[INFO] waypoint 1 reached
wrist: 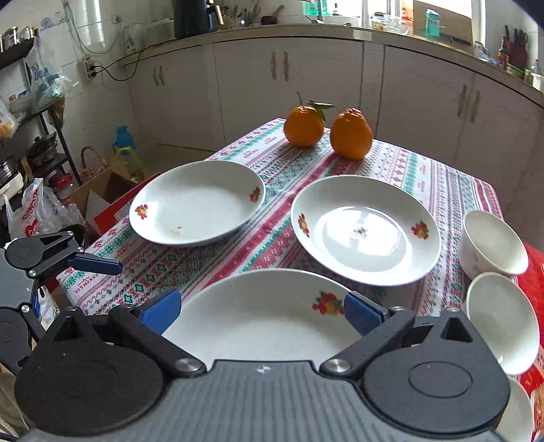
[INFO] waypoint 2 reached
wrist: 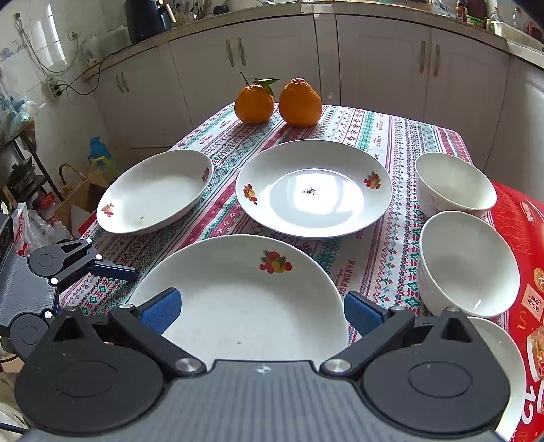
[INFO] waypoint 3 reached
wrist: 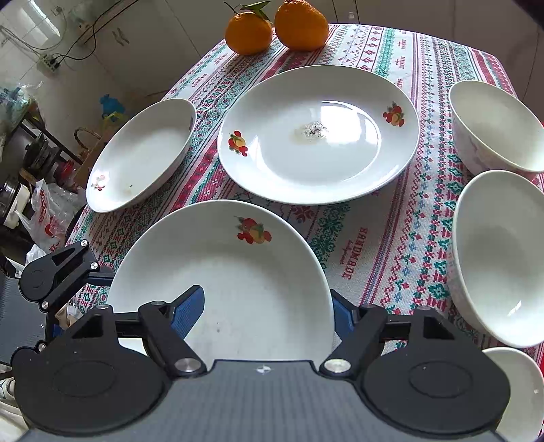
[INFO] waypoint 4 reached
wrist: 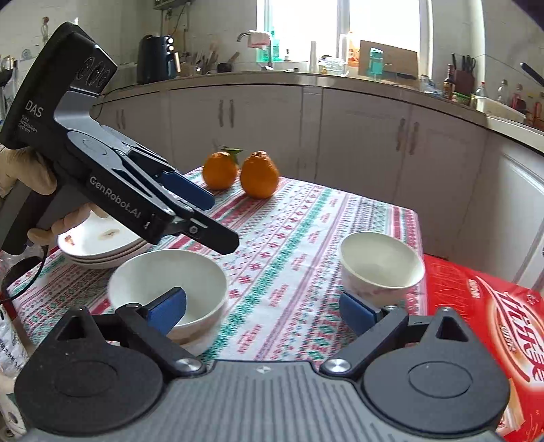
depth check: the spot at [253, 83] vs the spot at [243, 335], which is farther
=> spot at [253, 83]
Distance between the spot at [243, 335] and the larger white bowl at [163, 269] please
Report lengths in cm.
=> 10.8
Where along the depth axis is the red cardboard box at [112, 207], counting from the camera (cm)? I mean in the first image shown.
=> 74.2
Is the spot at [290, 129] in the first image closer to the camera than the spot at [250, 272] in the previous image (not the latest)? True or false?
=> False.
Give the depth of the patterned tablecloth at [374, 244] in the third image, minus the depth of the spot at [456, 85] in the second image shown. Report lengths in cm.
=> -49.0
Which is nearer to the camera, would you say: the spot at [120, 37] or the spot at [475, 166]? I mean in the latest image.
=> spot at [475, 166]
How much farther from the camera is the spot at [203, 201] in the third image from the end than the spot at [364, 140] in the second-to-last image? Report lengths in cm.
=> 12.5
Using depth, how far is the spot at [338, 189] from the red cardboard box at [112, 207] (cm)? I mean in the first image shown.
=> 73.4
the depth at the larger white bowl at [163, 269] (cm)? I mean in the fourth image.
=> 25.1
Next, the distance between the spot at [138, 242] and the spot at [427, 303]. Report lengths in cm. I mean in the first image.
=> 35.0
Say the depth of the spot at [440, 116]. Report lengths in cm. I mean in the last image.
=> 75.3
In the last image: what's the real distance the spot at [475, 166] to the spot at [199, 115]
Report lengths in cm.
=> 134.9
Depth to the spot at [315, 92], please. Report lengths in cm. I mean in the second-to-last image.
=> 24.0
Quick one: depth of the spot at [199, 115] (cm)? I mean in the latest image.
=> 118.2
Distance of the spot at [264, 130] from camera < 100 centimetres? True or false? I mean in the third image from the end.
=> True.
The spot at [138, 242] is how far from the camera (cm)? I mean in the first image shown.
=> 30.3
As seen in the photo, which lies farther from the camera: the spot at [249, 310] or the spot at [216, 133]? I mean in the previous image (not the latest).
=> spot at [216, 133]
